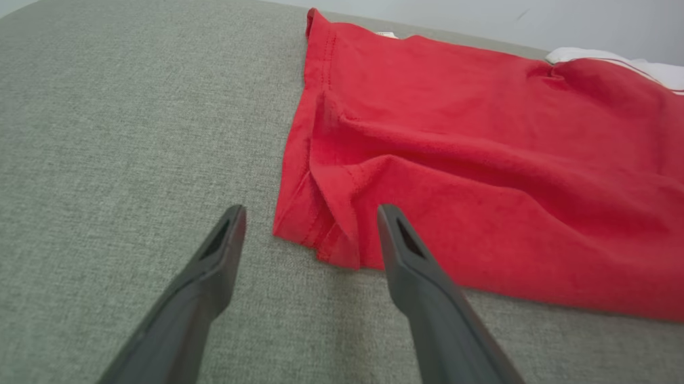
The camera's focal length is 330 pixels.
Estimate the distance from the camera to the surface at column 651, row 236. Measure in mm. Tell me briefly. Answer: Estimated at 166 millimetres.
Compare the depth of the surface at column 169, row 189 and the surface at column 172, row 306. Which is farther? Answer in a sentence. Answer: It's the surface at column 169, row 189.
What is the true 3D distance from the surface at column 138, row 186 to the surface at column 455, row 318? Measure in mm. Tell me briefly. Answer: Around 140 millimetres, point to point.
